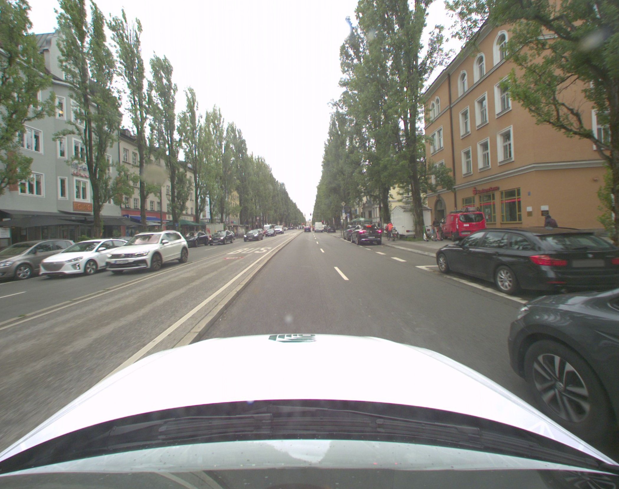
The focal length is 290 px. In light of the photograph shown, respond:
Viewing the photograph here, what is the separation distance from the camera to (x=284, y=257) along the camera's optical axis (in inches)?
564

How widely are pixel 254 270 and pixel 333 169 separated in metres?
54.4

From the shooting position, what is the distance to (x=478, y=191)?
26.6m

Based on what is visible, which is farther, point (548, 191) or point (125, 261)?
point (548, 191)

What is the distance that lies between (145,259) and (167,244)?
1463 mm

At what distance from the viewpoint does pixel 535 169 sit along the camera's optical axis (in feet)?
65.5

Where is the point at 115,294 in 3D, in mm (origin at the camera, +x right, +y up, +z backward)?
(-4626, -1170, -6526)

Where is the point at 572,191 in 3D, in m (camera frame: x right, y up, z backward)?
(17.06, 3.45, -19.92)

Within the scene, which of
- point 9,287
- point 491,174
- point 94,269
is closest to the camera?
point 9,287

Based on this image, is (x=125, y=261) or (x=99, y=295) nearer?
(x=99, y=295)

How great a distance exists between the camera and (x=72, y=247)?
11.9m

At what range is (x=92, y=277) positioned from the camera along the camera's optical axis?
10.5 m

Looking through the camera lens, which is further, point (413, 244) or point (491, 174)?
point (491, 174)

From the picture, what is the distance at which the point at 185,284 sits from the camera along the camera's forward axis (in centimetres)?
727

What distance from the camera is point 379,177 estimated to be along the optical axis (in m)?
27.1

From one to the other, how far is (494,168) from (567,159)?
4.78 metres

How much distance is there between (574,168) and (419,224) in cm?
998

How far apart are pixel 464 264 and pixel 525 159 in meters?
17.7

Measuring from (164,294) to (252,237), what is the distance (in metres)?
28.9

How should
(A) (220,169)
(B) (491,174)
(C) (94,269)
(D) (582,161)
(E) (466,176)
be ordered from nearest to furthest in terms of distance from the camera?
(C) (94,269) < (D) (582,161) < (B) (491,174) < (E) (466,176) < (A) (220,169)

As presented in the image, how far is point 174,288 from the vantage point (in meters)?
6.87

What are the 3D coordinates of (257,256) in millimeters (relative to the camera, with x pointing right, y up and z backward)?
(-2700, -573, -14315)

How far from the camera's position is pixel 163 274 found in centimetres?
933
